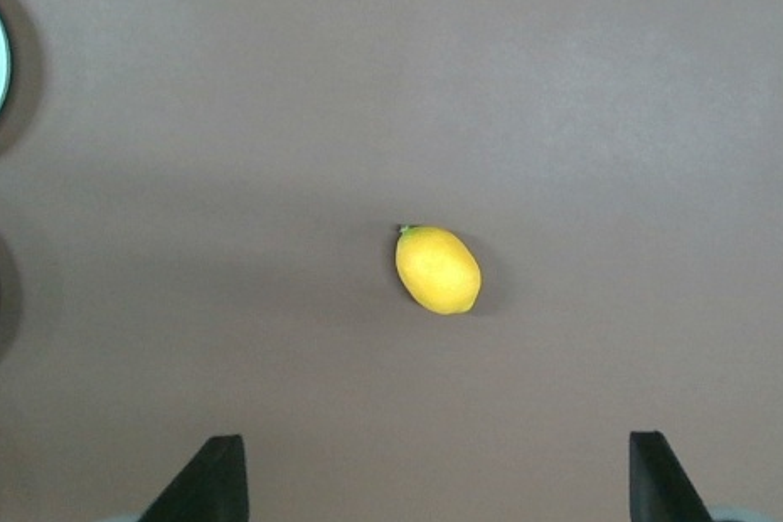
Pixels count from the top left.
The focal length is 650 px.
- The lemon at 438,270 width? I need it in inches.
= 2.8
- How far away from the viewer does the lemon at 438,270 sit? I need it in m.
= 0.553
